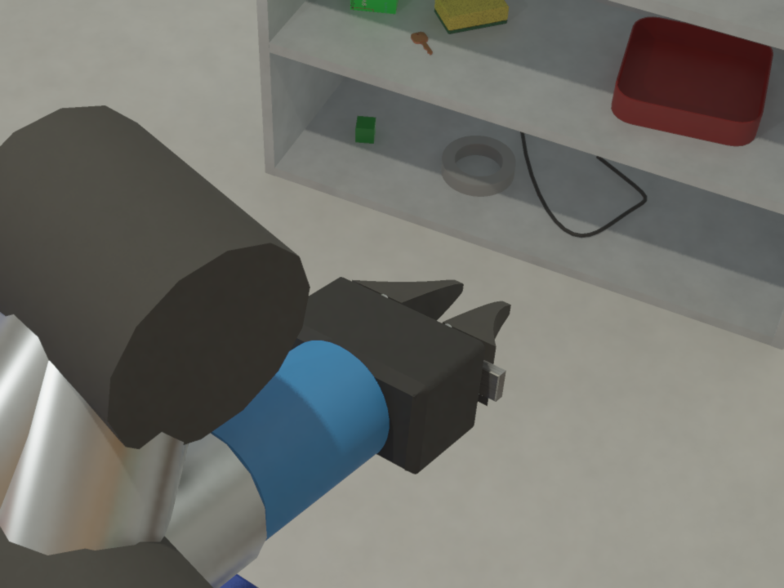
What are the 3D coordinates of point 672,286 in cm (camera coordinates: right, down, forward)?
(40.7, -1.1, 187.3)

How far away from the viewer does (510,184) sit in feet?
6.579

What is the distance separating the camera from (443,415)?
20.63 inches

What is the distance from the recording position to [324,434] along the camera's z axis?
484 millimetres

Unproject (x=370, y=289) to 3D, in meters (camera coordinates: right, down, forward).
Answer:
(-0.010, -0.002, 0.575)

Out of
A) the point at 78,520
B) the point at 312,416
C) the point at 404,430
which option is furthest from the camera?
the point at 404,430

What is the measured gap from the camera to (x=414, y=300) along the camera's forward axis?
1.889ft

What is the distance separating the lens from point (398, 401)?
0.511m

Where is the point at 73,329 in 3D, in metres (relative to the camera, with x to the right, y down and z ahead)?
(-0.092, 0.010, 0.374)

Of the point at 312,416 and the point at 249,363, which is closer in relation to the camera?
the point at 249,363

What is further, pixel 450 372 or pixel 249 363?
pixel 450 372

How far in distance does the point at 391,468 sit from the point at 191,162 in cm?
65.7

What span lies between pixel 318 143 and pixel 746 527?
0.889 m

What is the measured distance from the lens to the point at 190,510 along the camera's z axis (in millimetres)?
433

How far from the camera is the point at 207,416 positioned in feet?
1.355

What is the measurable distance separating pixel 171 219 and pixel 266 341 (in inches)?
2.23

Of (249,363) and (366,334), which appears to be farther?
(366,334)

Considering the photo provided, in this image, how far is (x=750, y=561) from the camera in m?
1.589

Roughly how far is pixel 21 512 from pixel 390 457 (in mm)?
174

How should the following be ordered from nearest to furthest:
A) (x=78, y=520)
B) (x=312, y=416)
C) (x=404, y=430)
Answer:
(x=78, y=520)
(x=312, y=416)
(x=404, y=430)

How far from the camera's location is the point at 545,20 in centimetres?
189.7

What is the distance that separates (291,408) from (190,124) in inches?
66.08

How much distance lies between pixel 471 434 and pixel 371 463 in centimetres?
14.1
